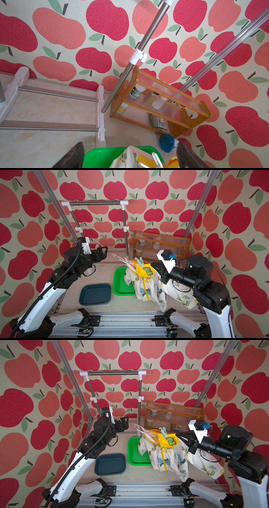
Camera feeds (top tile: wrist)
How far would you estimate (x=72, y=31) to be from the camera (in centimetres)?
45.1

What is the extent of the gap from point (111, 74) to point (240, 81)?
73.6 cm

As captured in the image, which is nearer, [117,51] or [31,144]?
[31,144]

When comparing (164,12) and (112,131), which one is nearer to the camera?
(164,12)

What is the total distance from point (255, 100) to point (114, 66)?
2.454ft

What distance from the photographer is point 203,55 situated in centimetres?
73.1

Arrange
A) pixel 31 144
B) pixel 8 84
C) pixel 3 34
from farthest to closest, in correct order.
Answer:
pixel 8 84, pixel 3 34, pixel 31 144

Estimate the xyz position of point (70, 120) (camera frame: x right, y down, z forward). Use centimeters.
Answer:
(-29.8, 15.9, 49.2)

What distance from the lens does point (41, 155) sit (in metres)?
0.369

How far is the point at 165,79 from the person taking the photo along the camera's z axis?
81.3 centimetres

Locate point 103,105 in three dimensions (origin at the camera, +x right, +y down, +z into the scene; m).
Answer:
(-0.175, 0.111, 0.590)

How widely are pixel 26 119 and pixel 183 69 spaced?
881 mm

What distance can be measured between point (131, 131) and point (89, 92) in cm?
33.1

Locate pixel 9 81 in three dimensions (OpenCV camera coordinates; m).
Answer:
(-0.550, -0.008, 0.457)

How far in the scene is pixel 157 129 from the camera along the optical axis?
0.718 metres

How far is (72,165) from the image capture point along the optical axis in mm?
74

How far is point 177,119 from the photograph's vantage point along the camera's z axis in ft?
2.251

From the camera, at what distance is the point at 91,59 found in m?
0.554

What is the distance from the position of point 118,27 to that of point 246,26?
728 mm

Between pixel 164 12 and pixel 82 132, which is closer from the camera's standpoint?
pixel 164 12

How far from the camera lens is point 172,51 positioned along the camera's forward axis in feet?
2.155

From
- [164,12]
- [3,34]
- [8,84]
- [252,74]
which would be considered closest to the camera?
[164,12]

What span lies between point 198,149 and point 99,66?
0.801 metres
